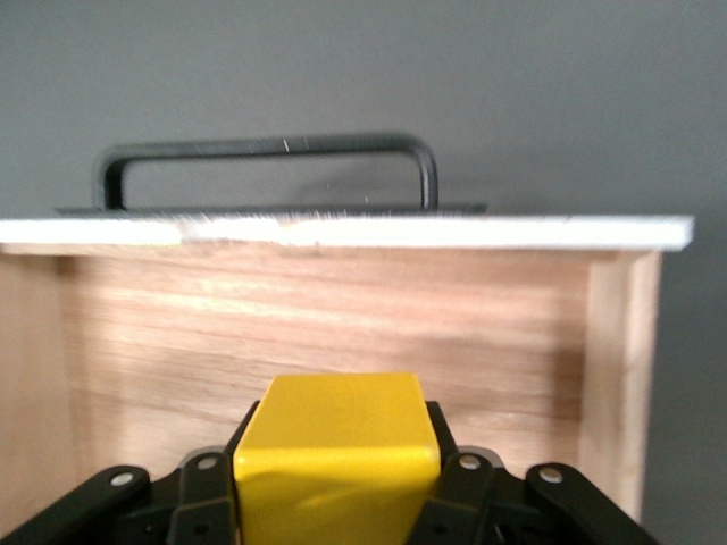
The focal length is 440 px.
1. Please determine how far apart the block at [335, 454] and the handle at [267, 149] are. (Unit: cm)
Somewhere around 13.9 cm.
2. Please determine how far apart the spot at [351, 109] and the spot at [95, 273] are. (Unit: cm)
Somewhere around 20.1 cm.
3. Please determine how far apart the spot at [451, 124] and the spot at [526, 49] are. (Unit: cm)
Somewhere around 6.7 cm.
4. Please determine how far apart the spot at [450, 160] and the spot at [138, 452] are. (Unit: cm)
Somewhere around 28.6 cm.
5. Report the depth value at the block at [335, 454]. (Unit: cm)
That's 10.6 cm.
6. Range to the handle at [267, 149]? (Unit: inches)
Its depth is about 7.7 in.
